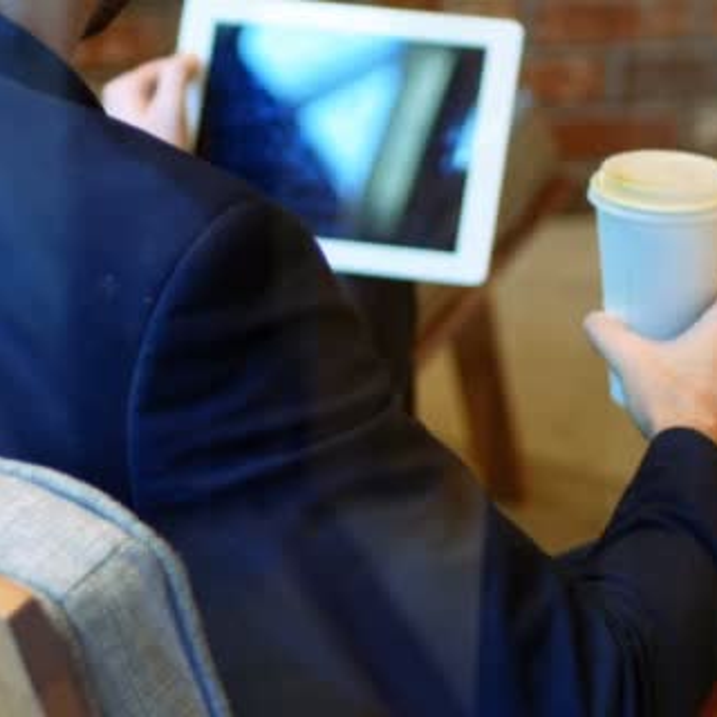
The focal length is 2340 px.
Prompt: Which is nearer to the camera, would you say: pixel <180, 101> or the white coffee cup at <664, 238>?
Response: white coffee cup at <664, 238>

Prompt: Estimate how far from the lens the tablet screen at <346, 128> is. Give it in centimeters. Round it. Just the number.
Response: 154

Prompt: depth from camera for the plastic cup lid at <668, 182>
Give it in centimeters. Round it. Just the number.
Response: 137

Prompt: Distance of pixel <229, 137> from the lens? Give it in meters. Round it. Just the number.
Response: 1.54

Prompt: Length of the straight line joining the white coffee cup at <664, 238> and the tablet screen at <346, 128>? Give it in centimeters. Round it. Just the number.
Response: 27

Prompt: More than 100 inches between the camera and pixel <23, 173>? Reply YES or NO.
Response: NO

